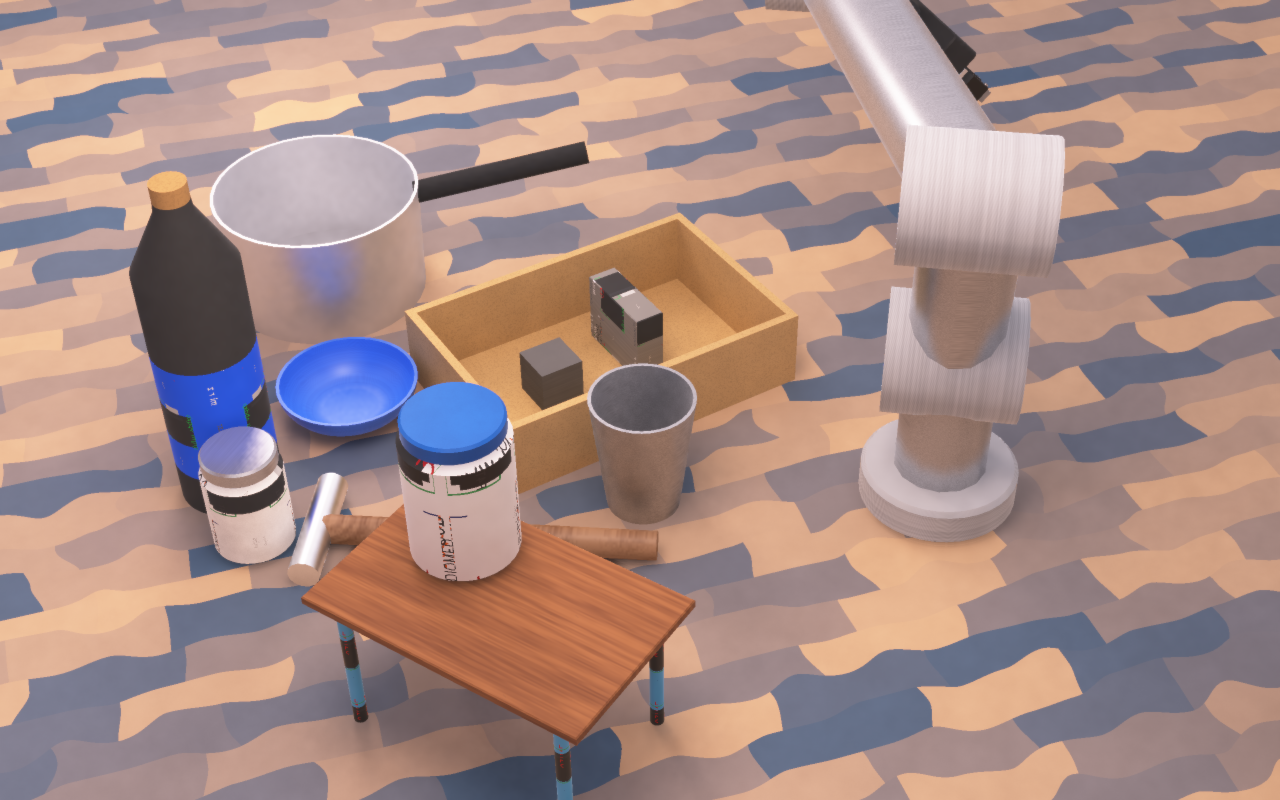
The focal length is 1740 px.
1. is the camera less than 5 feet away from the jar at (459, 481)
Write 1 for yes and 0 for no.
1
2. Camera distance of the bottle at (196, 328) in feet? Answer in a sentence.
The bottle at (196, 328) appears at a camera distance of 4.5 feet.
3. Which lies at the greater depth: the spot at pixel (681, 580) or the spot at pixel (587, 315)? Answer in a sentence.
Out of the spot at pixel (681, 580) and the spot at pixel (587, 315), the one further from the camera is the spot at pixel (587, 315).
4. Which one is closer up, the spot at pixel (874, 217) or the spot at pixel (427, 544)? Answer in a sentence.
Of the spot at pixel (427, 544) and the spot at pixel (874, 217), the one nearer the lens is the spot at pixel (427, 544).
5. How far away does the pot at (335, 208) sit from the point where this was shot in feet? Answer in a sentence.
From where the picture was taken, the pot at (335, 208) is about 5.9 feet away.
